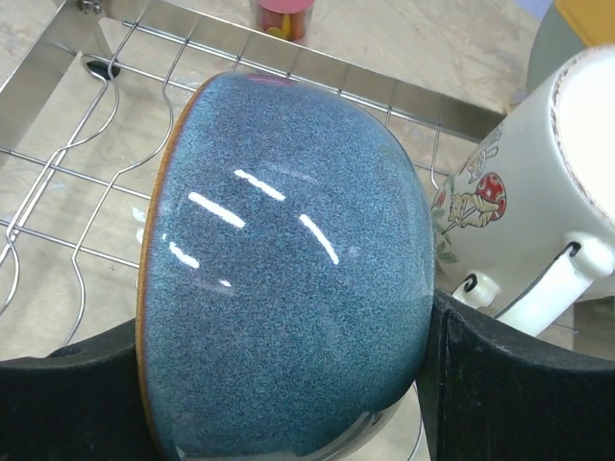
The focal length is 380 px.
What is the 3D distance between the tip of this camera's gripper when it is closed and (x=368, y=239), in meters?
0.065

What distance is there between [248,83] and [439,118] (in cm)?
20.8

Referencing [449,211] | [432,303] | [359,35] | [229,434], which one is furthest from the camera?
[359,35]

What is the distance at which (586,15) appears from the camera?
0.248m

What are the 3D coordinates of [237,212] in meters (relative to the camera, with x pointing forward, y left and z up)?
(0.080, 0.016, 0.005)

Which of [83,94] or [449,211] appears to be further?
[83,94]

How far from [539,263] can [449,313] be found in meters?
0.094

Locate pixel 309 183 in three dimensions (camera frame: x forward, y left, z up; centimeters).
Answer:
(8.5, 0.1, 1.2)

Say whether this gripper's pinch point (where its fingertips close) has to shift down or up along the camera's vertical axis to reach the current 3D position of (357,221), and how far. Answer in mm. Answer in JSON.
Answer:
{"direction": "up", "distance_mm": 19}

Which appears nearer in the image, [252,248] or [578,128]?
[252,248]

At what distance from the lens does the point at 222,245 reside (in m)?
0.078

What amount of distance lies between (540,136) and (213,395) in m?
0.152

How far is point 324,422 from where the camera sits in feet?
0.282

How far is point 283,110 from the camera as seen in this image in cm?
9.2

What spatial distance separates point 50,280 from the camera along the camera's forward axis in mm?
241

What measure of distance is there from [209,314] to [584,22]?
1.016ft

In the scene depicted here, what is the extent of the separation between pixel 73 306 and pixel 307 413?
21.7cm

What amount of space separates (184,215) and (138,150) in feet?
0.774

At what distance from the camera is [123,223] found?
26.1 cm

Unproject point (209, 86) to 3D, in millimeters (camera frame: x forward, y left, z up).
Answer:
(95, 26, 38)

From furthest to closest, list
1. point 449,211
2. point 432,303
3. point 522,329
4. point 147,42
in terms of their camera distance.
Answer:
1. point 147,42
2. point 449,211
3. point 522,329
4. point 432,303

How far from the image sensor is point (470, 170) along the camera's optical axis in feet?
0.653

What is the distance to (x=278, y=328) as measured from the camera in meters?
0.079

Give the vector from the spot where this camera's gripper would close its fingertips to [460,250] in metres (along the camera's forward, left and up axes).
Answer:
(0.057, -0.082, 0.008)

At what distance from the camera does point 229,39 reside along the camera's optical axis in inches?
9.93

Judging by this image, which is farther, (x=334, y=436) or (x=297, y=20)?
(x=297, y=20)

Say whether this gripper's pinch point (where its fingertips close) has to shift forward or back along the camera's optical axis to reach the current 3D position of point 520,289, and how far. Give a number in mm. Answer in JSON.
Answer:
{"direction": "forward", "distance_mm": 36}
